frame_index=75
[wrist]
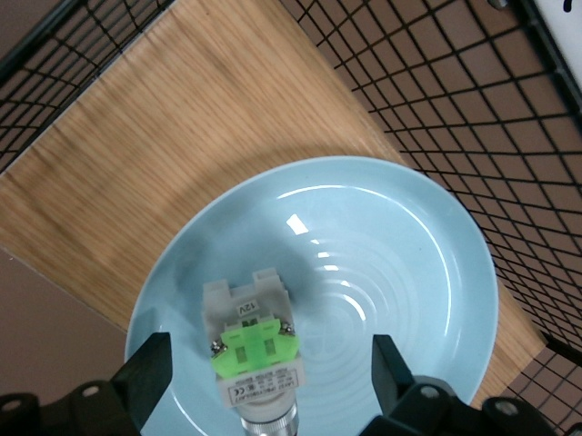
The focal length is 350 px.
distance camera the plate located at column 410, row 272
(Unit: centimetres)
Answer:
18.5 centimetres
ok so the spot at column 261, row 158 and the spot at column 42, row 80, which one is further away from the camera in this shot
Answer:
the spot at column 261, row 158
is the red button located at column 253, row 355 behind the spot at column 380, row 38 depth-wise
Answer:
yes
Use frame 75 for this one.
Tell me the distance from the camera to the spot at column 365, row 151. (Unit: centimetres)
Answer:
17.4 centimetres
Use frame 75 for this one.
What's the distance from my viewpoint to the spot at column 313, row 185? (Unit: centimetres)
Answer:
16.1 centimetres
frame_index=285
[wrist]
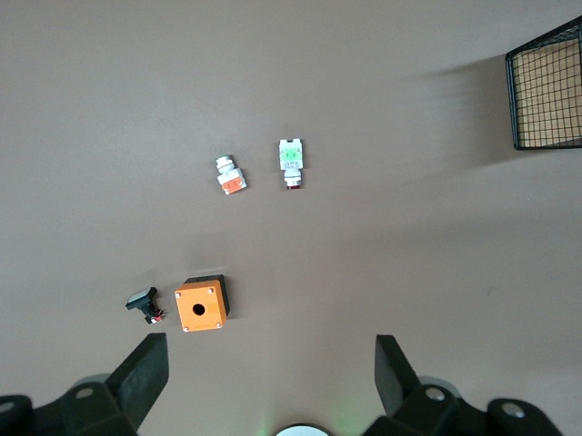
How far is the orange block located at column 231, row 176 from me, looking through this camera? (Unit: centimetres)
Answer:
59.1 centimetres
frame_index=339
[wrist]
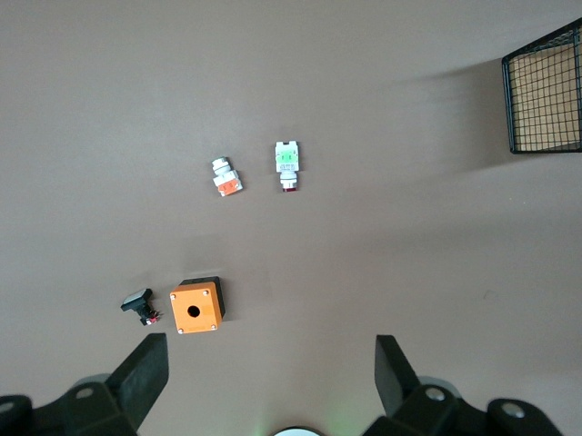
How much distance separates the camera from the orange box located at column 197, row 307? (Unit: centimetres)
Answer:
61.5 centimetres
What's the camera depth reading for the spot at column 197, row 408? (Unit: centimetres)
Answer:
70.9 centimetres
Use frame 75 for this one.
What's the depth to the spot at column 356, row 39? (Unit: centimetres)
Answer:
13.3 centimetres
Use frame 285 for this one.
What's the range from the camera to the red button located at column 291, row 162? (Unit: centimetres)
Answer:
57.7 centimetres
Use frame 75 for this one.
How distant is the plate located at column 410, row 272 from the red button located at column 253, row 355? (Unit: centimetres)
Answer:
9.3 centimetres
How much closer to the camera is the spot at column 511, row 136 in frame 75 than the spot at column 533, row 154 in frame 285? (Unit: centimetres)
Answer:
48.1 centimetres
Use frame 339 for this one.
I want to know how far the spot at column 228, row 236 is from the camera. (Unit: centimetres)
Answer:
63.9 centimetres
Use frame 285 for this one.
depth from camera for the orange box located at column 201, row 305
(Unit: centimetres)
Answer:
60.8 centimetres
